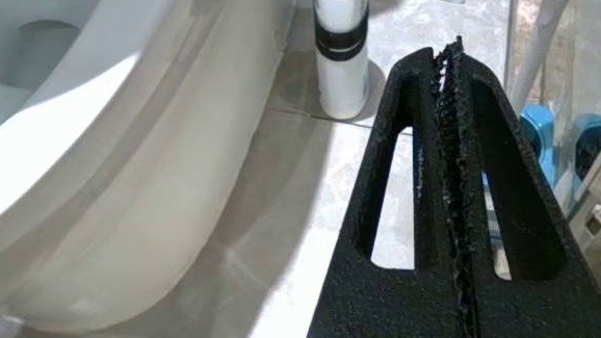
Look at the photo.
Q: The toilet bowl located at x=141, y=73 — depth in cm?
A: Looking through the camera, the toilet bowl located at x=141, y=73 is about 41.5 centimetres away.
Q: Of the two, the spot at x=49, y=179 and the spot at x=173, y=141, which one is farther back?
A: Of the spot at x=49, y=179 and the spot at x=173, y=141, the one sitting further away is the spot at x=173, y=141.
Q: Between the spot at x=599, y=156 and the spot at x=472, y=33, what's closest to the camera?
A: Comparing the spot at x=599, y=156 and the spot at x=472, y=33, the smaller distance from the camera belongs to the spot at x=599, y=156.
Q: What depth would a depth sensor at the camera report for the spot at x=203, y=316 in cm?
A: From where the picture was taken, the spot at x=203, y=316 is about 72.4 centimetres away.
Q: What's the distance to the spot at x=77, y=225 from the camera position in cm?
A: The distance from the camera to the spot at x=77, y=225 is 46.7 centimetres.
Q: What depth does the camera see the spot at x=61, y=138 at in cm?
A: Seen from the camera, the spot at x=61, y=138 lies at a depth of 37.9 centimetres.
